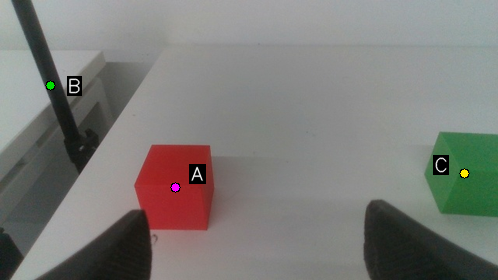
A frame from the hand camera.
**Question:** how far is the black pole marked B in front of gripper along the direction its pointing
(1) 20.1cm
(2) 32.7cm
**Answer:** 2

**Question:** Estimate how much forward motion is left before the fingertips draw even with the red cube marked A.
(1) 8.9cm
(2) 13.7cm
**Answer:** 2

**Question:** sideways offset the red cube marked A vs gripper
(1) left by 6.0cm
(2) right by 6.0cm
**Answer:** 1

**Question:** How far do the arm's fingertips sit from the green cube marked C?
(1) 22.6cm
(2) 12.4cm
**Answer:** 1

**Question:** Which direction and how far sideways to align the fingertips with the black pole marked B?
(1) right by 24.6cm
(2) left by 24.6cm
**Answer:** 2

